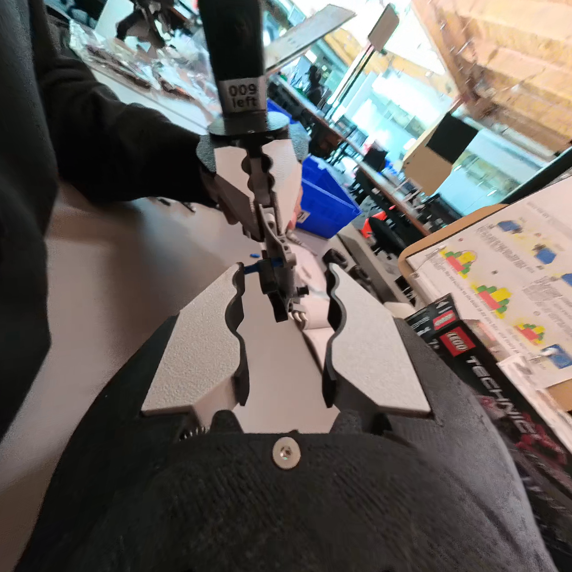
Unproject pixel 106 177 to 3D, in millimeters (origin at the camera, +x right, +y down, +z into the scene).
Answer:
(-201, -121, 269)

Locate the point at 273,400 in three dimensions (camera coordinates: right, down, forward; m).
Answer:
(-0.012, 0.117, 0.244)

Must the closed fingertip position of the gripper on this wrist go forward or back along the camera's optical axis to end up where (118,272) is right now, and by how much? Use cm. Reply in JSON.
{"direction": "forward", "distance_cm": 8.4}

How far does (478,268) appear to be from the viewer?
1.458 ft

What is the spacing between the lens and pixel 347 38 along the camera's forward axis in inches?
178.57

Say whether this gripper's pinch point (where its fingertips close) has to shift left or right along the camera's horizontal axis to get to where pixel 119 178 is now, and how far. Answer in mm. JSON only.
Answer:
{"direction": "left", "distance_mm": 188}

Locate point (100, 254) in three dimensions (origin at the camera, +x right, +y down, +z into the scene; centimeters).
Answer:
(-18.3, -3.1, 23.7)

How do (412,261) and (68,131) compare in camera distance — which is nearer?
(68,131)

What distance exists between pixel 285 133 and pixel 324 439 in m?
0.227

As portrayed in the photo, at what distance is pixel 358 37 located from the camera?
4420mm

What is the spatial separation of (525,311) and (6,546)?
597 mm

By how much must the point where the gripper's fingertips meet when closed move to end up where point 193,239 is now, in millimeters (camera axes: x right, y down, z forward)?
(-127, -49, 177)

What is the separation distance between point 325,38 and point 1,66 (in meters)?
6.531

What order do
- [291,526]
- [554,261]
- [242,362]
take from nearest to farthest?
[291,526], [242,362], [554,261]

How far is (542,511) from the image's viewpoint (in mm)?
247

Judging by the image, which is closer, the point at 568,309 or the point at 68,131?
the point at 68,131

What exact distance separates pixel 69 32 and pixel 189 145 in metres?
0.585

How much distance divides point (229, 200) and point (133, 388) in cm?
12.9

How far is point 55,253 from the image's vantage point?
213mm

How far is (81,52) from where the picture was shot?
1.603ft

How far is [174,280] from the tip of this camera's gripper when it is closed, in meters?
0.171

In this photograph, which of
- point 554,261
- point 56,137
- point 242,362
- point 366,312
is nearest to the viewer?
point 242,362

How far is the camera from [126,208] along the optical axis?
0.967ft

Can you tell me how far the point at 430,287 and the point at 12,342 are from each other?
540 millimetres

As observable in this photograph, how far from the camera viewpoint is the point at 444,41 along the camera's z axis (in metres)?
4.748

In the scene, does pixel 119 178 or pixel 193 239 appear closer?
pixel 119 178

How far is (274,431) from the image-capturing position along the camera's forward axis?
0.225 metres
